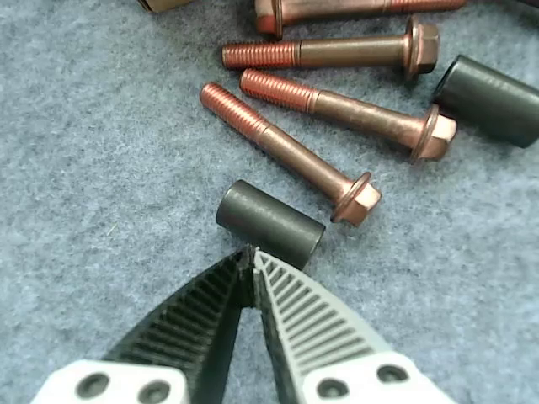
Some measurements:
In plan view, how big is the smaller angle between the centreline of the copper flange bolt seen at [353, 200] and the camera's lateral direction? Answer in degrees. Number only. 43
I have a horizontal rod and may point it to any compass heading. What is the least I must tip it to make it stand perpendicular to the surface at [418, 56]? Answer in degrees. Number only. 65
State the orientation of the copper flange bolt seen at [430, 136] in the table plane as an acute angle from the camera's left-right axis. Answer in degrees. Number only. 26
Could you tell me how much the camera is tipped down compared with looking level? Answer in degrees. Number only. 81
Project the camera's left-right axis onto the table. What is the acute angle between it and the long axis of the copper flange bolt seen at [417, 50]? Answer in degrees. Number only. 0
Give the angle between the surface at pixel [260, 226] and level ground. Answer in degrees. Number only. 15
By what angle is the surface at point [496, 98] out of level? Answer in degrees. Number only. 11
